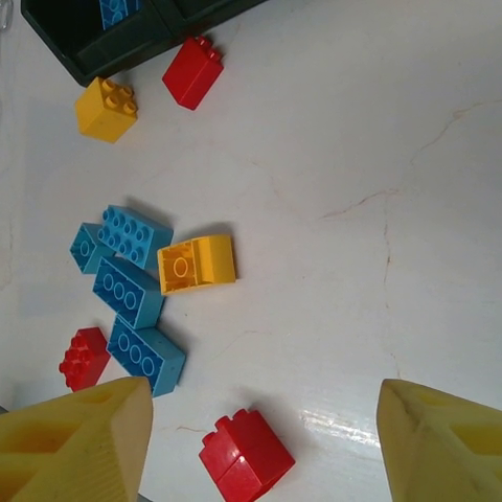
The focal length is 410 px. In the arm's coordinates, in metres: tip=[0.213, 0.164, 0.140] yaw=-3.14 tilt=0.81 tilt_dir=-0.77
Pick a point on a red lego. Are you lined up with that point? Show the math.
Red lego: pixel (246, 459)
Going straight down, the gripper lands at: (426, 336)
Gap right in the image ~ -0.088 m
Gap up in the image ~ -0.071 m
Image right, in the arm's axes = (cos(yaw), sin(yaw)) = (cos(-3.14), sin(-3.14)) = (-1.000, -0.002)
Image up, in the arm's axes = (-sin(yaw), cos(yaw)) = (0.002, -1.000)
Move = gap right * image right + gap up * image up = -0.088 * (-1.000, -0.002) + (-0.071) * (0.002, -1.000) = (0.088, 0.071) m
Goal = tip + move = (0.213, 0.164) + (0.088, 0.071) = (0.301, 0.235) m
Distance to move = sqrt(0.088**2 + 0.071**2) = 0.113 m
Lined up (within 0.02 m)? 0.113 >= 0.02, so no
